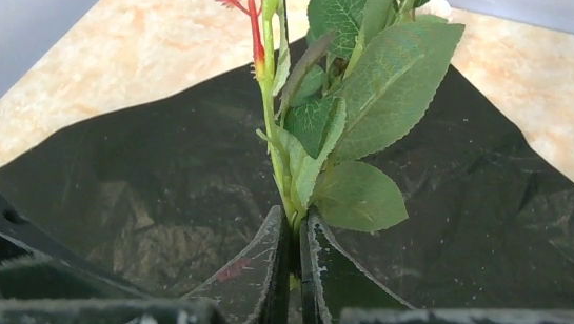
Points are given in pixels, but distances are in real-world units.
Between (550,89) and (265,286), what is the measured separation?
19.81 inches

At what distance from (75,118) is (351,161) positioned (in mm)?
557

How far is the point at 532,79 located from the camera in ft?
1.611

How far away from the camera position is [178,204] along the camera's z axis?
0.503 m

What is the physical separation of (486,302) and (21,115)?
2.020 feet

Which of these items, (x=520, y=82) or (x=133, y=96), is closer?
(x=520, y=82)

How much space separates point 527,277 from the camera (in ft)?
1.252

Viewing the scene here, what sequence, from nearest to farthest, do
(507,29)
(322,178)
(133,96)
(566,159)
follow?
1. (322,178)
2. (566,159)
3. (507,29)
4. (133,96)

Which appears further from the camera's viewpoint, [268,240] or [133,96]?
[133,96]

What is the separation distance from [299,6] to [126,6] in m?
0.278

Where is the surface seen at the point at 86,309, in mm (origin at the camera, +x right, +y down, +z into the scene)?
(-15, 11, 35)

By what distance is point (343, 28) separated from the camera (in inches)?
5.73

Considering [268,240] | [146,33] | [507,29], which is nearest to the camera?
[268,240]

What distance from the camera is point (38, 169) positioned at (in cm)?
56.3

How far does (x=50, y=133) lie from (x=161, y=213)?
22.5 cm

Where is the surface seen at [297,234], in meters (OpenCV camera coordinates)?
(0.003, 0.019, 0.122)

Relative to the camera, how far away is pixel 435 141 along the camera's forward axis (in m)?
0.474

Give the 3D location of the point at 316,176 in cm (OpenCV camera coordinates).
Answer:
(0.9, 0.4, 13.0)

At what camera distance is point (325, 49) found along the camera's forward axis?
140mm

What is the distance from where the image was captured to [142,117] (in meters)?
0.576

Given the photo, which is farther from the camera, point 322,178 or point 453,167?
point 453,167

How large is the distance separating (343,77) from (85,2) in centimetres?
76.2

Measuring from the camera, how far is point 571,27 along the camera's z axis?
1.700 ft
